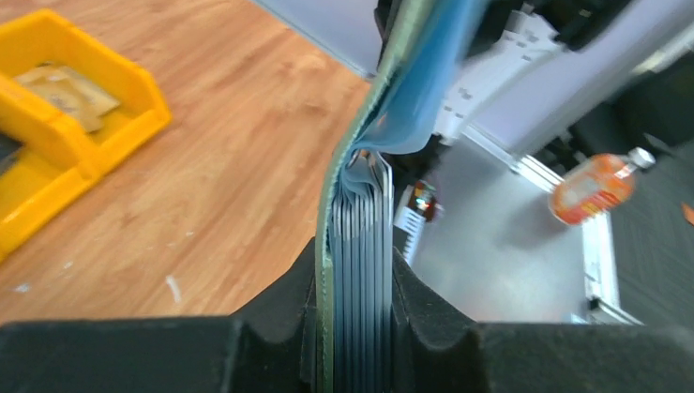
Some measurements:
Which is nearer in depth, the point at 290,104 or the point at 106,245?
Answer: The point at 106,245.
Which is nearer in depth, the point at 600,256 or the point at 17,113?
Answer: The point at 17,113.
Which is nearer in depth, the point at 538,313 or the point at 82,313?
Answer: The point at 82,313.
